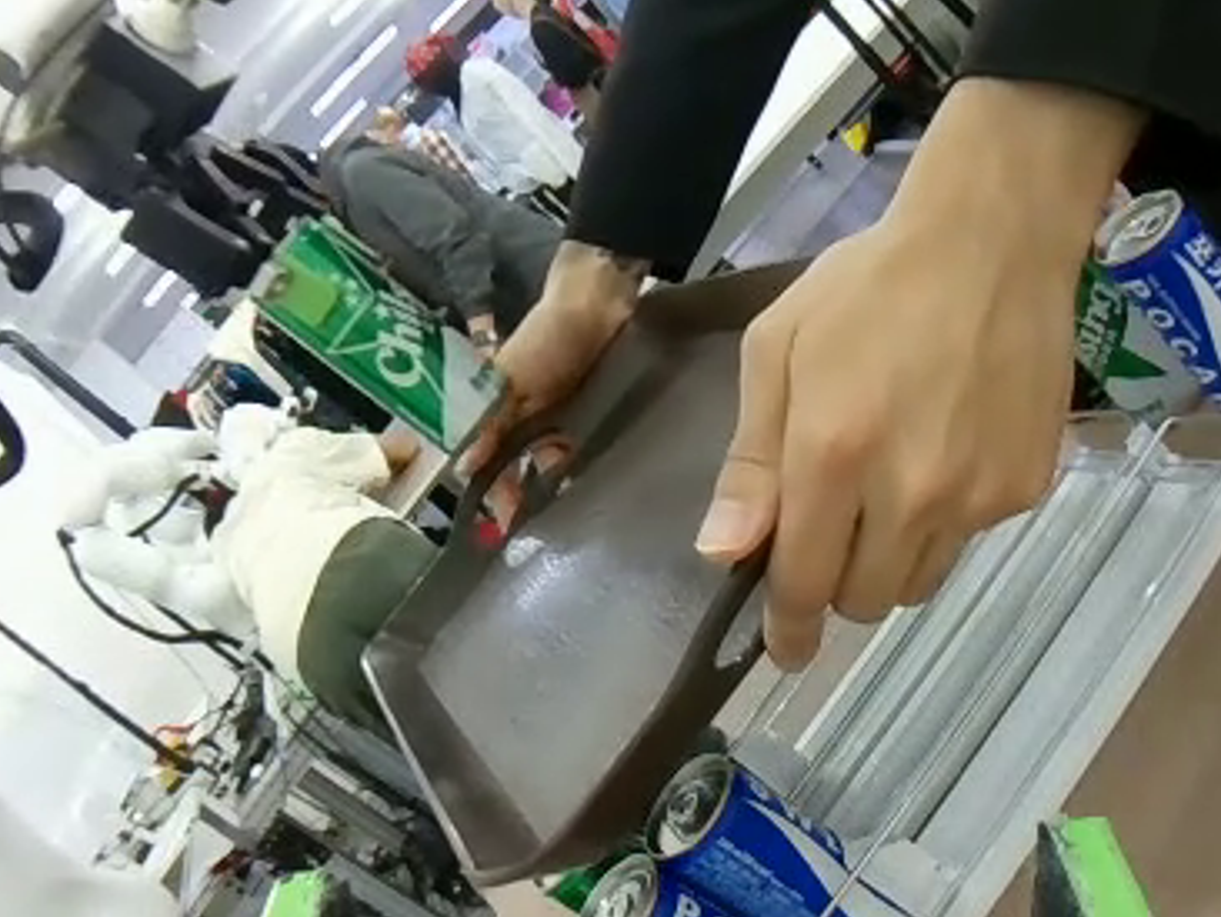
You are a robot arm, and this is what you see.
<question>If this photo were mirrored by mistake, on which side of the green can at (351, 315) would the blue can at (1165, 258) appear, left or right?</question>
<answer>left</answer>
<question>If you removed whichever of the blue can at (1165, 258) or the green can at (351, 315) is further right in the image, which would remain?</question>
<answer>the green can</answer>
